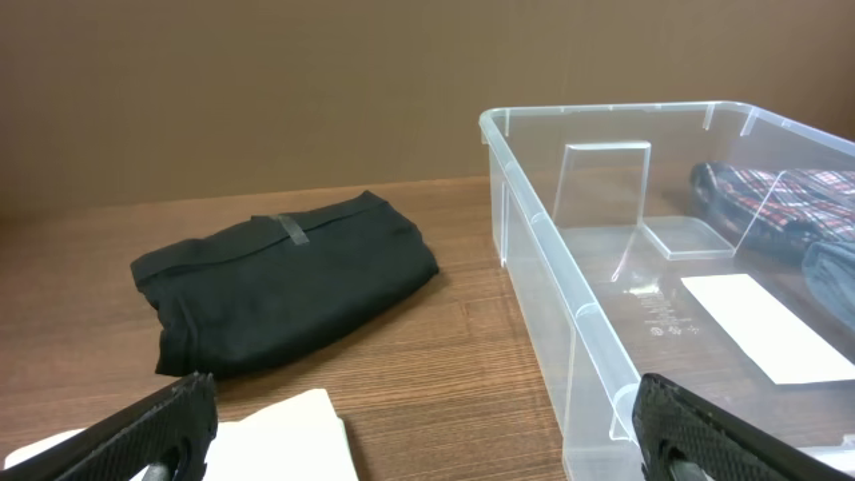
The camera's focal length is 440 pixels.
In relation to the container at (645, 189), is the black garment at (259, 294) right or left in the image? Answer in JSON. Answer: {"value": "left"}
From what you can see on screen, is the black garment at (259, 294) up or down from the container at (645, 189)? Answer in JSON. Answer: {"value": "down"}
